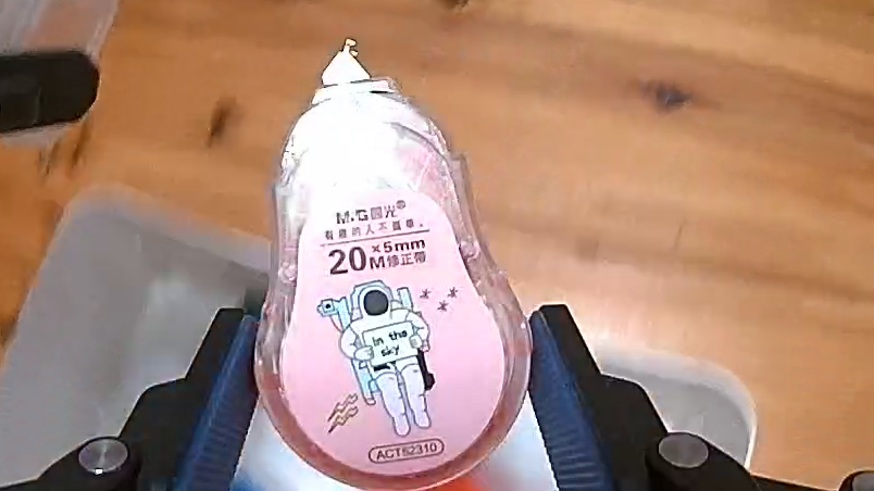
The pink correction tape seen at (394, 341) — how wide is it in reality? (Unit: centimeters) Something like 4 centimeters.
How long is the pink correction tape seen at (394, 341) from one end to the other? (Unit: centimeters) 6 centimeters end to end.
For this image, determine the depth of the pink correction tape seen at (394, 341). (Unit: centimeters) It's 10 centimeters away.
